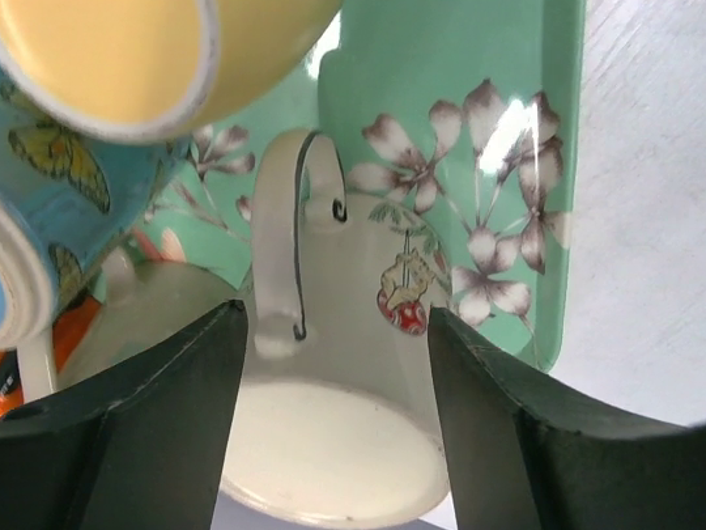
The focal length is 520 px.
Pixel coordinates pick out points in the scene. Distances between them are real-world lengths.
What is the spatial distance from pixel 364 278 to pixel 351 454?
64 mm

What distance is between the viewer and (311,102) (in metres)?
0.218

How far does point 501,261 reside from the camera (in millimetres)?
256

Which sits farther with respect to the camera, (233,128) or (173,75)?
(233,128)

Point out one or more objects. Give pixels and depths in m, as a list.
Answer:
- blue butterfly mug [1, 240]: 0.134 m
- green floral tray [459, 70]: 0.202 m
- yellow mug [119, 17]: 0.105 m
- cream mug [341, 449]: 0.180 m

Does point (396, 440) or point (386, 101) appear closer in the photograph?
point (396, 440)

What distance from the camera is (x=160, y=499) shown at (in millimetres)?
90

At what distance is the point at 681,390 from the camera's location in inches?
11.79

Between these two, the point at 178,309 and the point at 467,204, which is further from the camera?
the point at 178,309

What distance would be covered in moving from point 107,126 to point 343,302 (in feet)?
0.319

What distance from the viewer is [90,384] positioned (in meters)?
0.089

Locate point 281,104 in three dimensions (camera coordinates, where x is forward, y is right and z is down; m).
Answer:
(0.220, -0.031, -0.069)

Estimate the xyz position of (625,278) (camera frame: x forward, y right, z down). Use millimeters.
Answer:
(257, 137, 7)

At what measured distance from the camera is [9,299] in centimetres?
14.5

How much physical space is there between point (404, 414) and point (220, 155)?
14.6 centimetres

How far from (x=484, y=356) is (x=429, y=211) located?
0.486ft

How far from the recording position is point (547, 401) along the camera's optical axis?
0.080 meters

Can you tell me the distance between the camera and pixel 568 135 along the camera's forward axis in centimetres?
21.1
